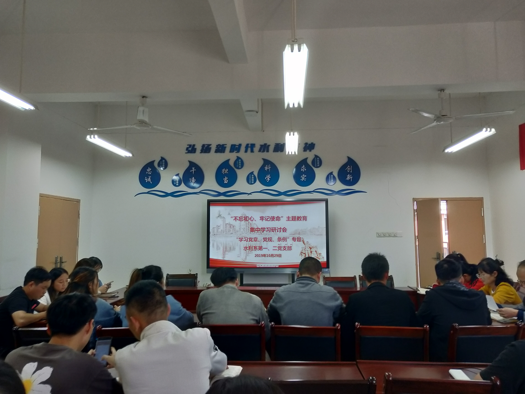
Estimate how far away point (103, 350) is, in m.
1.976
